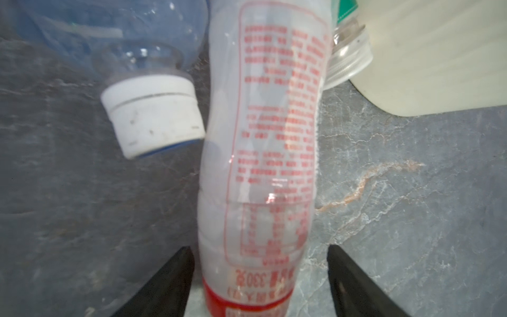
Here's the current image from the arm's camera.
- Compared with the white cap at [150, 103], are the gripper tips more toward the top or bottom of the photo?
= Bottom
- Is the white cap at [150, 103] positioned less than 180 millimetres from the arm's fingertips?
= Yes
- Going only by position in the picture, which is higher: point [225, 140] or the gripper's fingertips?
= Point [225, 140]
